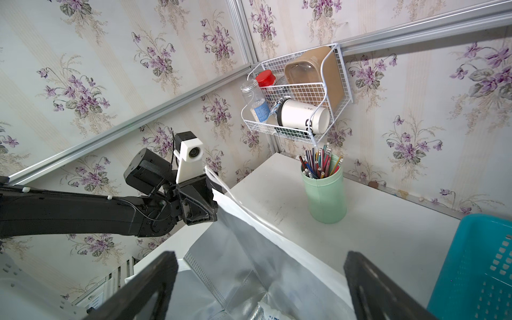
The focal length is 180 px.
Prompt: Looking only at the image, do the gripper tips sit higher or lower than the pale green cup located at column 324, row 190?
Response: Lower.

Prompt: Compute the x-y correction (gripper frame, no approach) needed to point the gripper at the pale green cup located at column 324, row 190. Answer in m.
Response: Right by 0.161 meters / down by 0.175 meters.

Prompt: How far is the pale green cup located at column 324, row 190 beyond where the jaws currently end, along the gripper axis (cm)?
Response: Roughly 30.3 centimeters.

